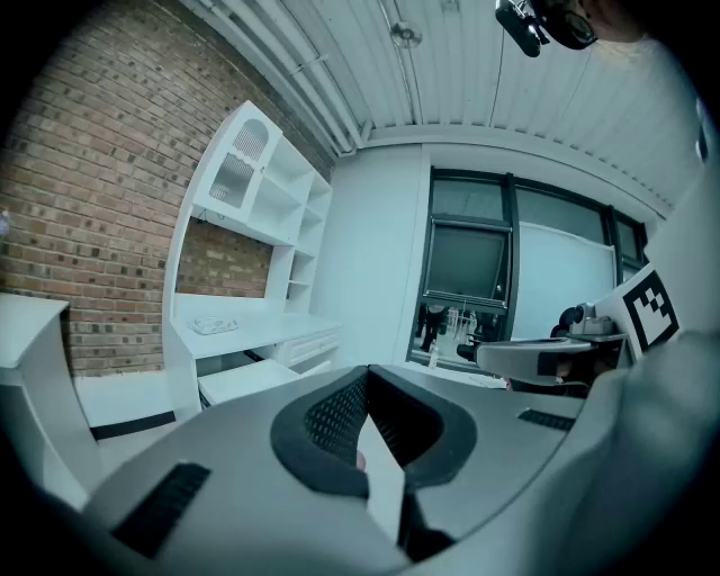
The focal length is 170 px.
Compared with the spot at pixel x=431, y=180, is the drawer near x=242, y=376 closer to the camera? yes
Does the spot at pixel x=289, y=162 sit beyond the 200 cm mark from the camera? no
